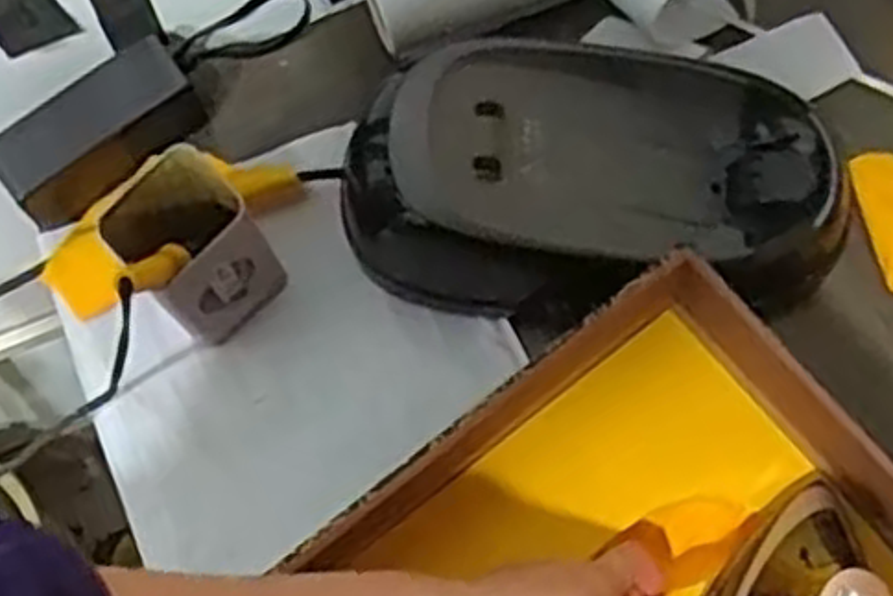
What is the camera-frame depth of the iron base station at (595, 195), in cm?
68.6
